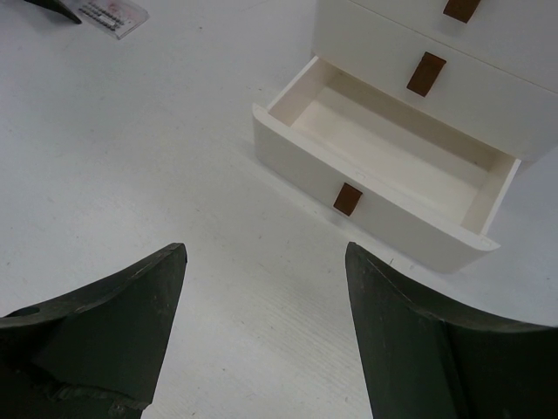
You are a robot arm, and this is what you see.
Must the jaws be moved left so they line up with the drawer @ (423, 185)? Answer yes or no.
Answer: No.
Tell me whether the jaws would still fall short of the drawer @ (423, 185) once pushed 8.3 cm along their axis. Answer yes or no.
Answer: Yes.
